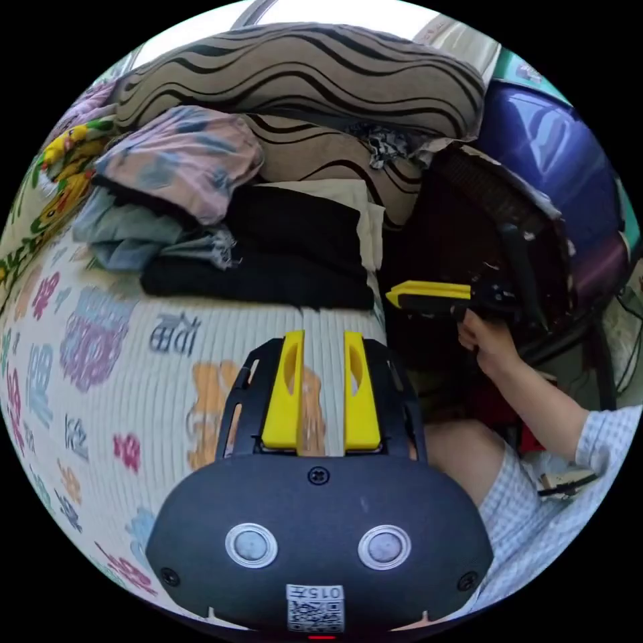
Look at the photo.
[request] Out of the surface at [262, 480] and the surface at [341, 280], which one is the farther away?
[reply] The surface at [341, 280]
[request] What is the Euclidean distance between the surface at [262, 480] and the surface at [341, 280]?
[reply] 21.7 cm
